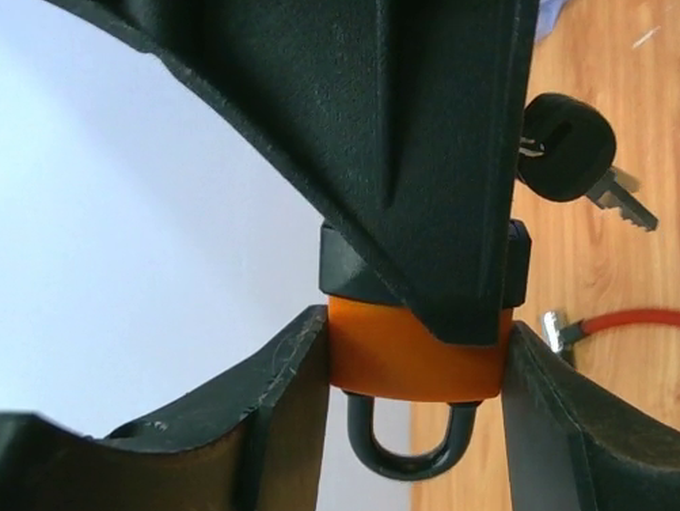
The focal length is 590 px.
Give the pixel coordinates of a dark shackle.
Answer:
(413, 446)

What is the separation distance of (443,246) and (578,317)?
47.7 centimetres

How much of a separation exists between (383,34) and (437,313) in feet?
0.18

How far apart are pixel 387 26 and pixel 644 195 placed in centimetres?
45.8

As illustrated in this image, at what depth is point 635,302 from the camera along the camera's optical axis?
0.48 metres

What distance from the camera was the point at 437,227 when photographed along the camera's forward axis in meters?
0.11

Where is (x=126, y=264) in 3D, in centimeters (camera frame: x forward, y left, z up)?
(69.3, 23.5, -1.0)

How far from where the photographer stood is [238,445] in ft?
0.24

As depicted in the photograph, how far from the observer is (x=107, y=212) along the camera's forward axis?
2.268 feet

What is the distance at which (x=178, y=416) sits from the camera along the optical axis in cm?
8.5

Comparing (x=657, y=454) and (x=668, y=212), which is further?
(x=668, y=212)

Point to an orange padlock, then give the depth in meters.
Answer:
(413, 358), 0.128 meters

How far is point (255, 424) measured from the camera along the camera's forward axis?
82 millimetres

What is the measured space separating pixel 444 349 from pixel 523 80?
0.06m

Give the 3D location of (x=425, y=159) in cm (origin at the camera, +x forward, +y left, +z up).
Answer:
(10.5, -1.6, 1.7)

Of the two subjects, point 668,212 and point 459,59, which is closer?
point 459,59

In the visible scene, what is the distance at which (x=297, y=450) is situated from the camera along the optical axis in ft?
0.33

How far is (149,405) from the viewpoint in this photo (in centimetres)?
68.8

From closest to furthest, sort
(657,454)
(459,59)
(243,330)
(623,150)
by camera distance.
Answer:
(657,454), (459,59), (623,150), (243,330)
